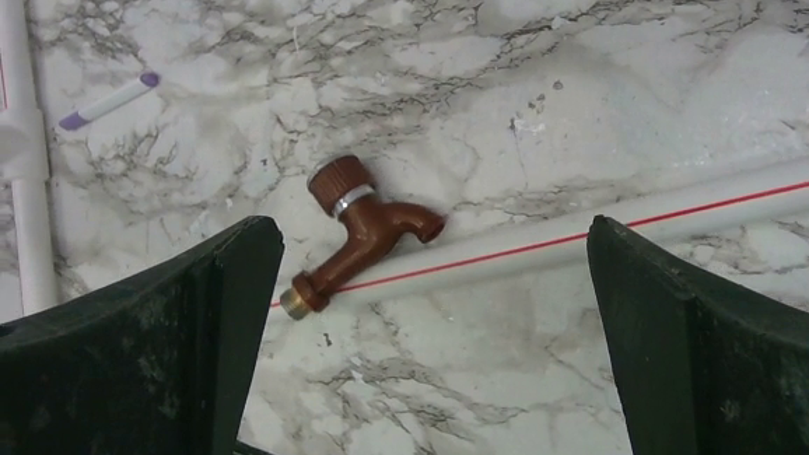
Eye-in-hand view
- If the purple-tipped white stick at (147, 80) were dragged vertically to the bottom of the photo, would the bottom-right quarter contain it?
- no
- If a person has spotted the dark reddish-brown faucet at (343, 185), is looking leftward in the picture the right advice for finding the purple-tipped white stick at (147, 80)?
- yes
